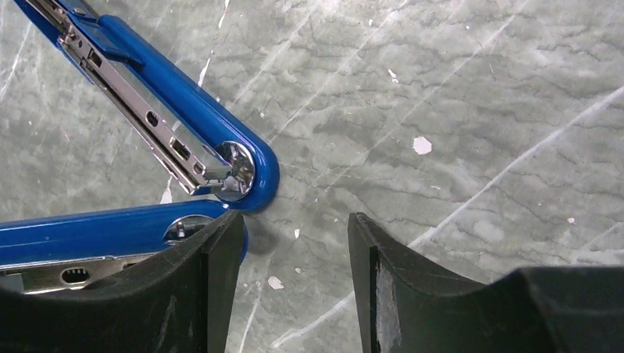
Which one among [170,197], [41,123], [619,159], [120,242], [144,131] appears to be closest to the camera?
[619,159]

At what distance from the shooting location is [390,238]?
0.110 m

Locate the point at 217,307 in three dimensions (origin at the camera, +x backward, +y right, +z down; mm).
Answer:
(-109, -29, 40)

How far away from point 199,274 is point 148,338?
0.030 m

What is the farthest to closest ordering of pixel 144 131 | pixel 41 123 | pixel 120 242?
1. pixel 41 123
2. pixel 144 131
3. pixel 120 242

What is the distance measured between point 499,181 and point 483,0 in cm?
6.5

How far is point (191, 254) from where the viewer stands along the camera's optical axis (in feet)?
0.317

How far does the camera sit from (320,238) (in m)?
0.162

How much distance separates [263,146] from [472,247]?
0.098 meters

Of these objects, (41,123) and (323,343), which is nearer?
(323,343)

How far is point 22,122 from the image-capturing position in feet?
0.887

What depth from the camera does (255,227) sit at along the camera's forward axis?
0.178 metres

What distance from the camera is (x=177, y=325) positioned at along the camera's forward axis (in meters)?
0.077

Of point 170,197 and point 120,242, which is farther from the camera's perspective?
point 170,197

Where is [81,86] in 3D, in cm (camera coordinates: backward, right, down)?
(-23.5, -15.3, -6.0)

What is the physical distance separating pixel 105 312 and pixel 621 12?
0.156 metres

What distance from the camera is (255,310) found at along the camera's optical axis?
18.1 cm

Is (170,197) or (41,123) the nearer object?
(170,197)

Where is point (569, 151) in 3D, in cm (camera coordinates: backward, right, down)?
(-11.9, 8.6, -0.8)

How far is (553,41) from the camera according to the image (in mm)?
119

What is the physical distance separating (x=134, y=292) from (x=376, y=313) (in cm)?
5.7

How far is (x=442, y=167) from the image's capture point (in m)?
0.137

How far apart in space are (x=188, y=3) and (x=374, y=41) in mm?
107
